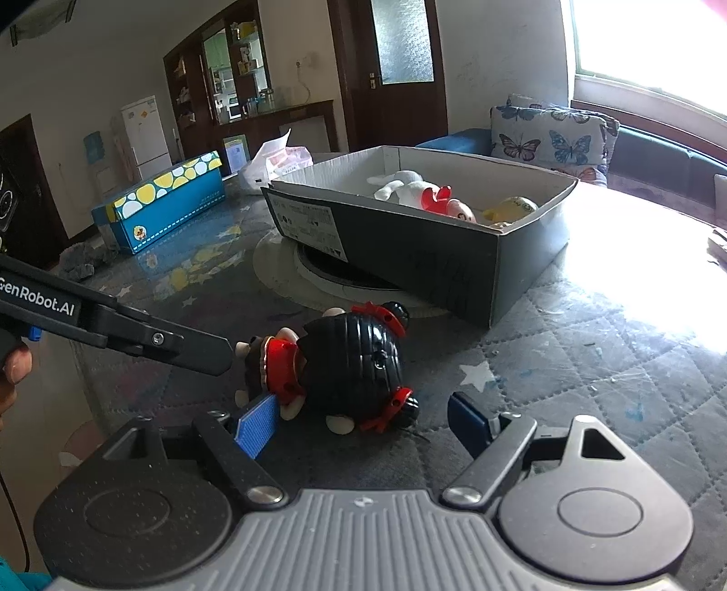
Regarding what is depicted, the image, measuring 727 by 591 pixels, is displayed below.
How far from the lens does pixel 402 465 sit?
0.155m

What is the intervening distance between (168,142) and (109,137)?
89.0cm

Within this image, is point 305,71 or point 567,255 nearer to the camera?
point 567,255

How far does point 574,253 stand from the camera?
0.286 m

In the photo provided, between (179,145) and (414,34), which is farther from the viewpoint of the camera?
(179,145)

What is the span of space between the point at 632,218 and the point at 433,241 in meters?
0.368

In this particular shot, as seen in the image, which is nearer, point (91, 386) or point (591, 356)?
point (591, 356)

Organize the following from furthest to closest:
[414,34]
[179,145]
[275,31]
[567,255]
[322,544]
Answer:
1. [179,145]
2. [275,31]
3. [414,34]
4. [567,255]
5. [322,544]

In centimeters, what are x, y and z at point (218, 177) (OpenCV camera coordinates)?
(-26.6, -25.3, 54.2)

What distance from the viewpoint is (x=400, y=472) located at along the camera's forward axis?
0.498 feet

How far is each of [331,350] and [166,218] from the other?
488mm

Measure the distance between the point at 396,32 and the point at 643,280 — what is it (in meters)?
2.676

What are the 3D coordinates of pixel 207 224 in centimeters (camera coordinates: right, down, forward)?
(-24.2, -14.1, 47.5)

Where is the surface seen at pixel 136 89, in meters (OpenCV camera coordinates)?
(-2.982, -2.967, 2.922)

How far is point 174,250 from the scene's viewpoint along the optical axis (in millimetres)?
419

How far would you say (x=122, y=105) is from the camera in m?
2.870

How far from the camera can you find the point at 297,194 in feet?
0.957

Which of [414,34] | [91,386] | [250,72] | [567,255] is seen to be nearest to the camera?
[91,386]

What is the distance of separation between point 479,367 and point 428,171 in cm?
29.7

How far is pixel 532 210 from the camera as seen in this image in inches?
10.19

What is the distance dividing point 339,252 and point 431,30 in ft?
6.951

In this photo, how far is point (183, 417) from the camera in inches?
7.54

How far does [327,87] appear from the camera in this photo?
2195 mm
